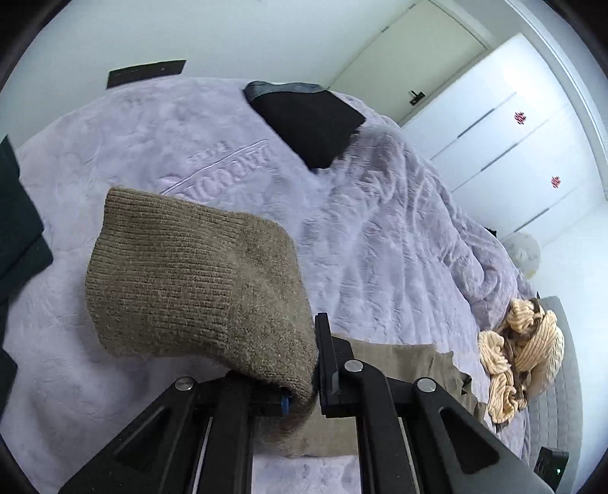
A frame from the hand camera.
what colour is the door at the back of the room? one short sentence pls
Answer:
The door is a pale cream colour.
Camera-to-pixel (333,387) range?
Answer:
Approximately 70mm
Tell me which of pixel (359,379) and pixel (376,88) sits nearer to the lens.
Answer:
Pixel (359,379)
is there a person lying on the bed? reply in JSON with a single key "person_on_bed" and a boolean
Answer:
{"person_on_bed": false}
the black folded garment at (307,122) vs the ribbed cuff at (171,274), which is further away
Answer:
The black folded garment
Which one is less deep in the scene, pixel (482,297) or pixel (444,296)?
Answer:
Pixel (444,296)
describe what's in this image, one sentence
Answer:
A black gripper holds a brownish-olive knit garment above a bed with a pale lavender-grey fleece cover, with other clothes lying around and a white wardrobe and a door in the background.
